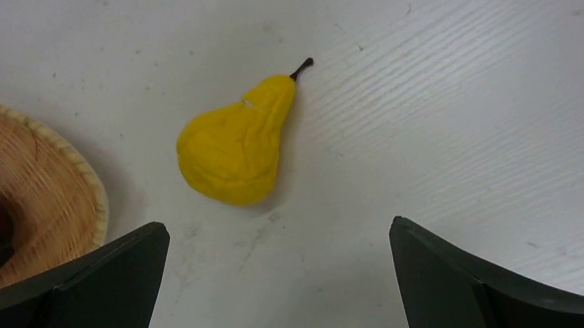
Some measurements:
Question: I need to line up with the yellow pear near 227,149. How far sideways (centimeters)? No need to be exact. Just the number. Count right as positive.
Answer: -3

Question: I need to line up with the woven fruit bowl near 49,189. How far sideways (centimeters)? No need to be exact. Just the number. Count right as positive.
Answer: -19

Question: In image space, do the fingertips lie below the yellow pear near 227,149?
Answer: yes

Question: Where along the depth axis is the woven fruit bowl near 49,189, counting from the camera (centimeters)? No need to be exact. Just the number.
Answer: 32

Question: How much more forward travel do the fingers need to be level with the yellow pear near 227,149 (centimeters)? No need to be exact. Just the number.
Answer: 7

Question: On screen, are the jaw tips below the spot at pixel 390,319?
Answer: no

